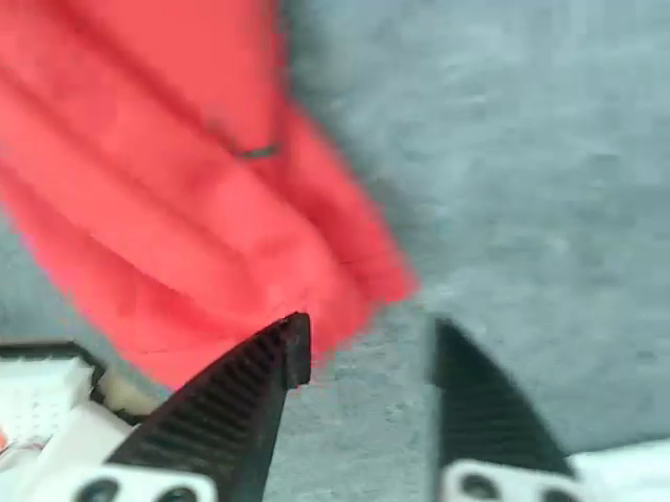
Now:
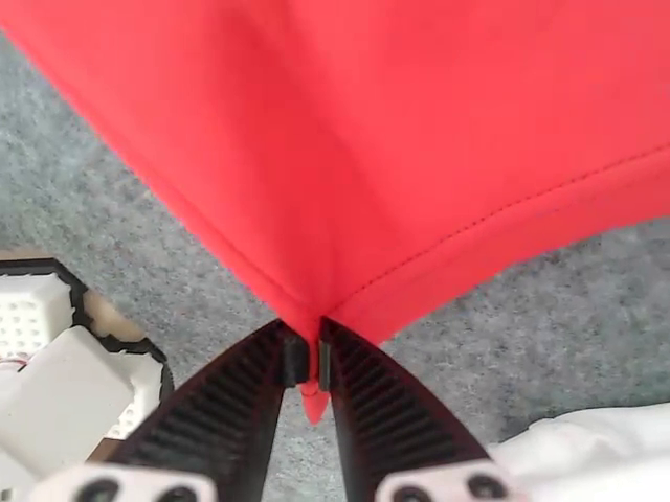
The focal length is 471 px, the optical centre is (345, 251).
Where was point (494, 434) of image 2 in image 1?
hidden
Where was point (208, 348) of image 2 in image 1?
hidden
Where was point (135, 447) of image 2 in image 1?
on the gripper
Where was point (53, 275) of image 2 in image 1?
[75, 359]
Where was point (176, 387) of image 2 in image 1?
hidden
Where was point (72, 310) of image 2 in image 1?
[91, 388]
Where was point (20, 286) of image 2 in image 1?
[40, 369]
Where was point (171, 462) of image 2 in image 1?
on the gripper
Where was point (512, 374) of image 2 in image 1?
hidden
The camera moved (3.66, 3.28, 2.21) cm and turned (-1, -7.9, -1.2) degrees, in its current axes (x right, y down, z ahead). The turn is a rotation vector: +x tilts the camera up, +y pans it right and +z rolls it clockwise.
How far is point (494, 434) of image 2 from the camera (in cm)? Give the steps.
In image 1: hidden, so can't triangulate
Depth by eye ≈ 19.8 cm
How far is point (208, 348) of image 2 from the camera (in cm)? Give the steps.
In image 1: hidden, so can't triangulate
Depth by eye ≈ 21.6 cm
